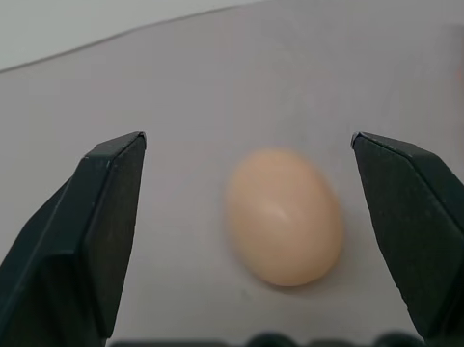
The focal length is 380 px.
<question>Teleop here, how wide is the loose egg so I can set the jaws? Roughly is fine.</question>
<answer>0.04 meters</answer>
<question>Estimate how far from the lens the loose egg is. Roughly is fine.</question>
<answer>0.12 meters</answer>
